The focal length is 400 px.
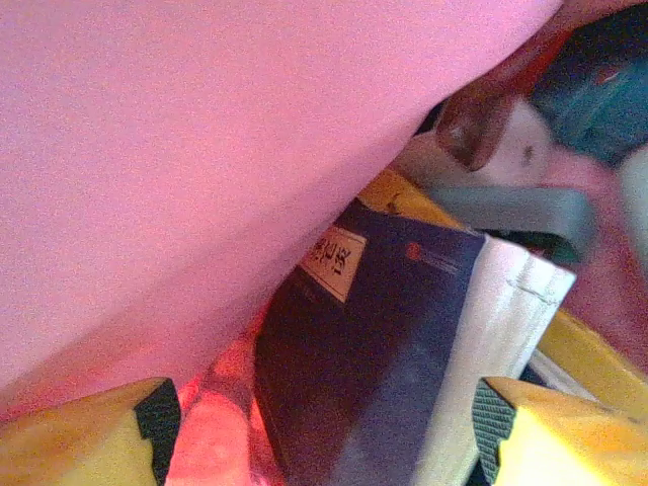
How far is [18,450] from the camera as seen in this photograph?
0.06 metres

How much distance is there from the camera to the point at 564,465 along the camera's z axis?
0.06 m

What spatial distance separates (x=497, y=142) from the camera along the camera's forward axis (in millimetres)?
215

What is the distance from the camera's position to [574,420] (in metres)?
0.07

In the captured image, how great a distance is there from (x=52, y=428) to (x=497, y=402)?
0.271ft

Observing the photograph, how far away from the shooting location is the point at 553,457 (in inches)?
2.61

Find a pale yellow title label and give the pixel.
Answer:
(334,261)

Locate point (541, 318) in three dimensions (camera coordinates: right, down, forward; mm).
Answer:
(61, 20, 112)

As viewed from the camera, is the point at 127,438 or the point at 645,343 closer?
the point at 127,438

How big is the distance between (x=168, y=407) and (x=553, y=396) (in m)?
0.08

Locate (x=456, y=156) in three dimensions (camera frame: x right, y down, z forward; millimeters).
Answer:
(73, -50, 220)

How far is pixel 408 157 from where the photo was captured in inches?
9.01

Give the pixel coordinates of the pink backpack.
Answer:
[152, 152]

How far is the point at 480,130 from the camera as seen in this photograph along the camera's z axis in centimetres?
22.4

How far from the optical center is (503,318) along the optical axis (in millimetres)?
114

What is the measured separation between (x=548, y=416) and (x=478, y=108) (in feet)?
0.63

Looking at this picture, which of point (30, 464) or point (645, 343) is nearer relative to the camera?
point (30, 464)
